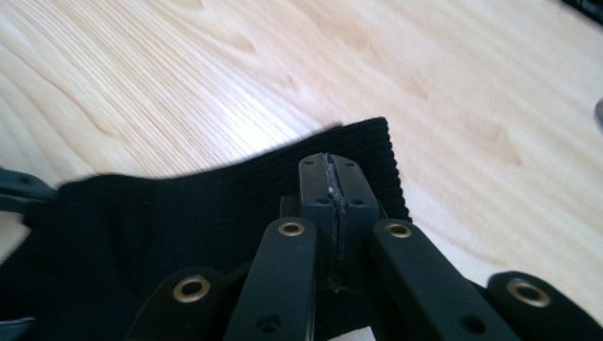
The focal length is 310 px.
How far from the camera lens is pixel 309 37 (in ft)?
0.663

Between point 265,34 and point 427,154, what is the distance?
0.125 m

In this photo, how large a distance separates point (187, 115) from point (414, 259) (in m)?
0.141

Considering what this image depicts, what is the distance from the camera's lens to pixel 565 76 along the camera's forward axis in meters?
0.221

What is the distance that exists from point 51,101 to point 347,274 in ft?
0.563

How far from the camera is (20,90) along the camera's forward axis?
158 mm

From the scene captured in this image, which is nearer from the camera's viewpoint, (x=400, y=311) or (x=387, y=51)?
(x=400, y=311)

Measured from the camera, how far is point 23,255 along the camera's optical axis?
100 mm

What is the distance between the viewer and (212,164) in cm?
15.5

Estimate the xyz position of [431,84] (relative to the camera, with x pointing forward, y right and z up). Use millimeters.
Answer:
(199, 84, 55)

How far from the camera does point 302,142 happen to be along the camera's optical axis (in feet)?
0.533

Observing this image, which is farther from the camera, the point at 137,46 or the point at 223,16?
the point at 223,16

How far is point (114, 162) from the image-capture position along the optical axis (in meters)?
0.148

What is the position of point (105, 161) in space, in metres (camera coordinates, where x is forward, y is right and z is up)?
(0.148, -0.094, 0.004)

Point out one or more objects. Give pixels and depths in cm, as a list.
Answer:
- ribbed cuff (214, 206): 13.3 cm

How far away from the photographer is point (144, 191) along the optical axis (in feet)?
0.419

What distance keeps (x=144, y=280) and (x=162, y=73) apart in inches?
4.64

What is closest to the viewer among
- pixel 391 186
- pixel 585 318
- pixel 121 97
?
pixel 585 318
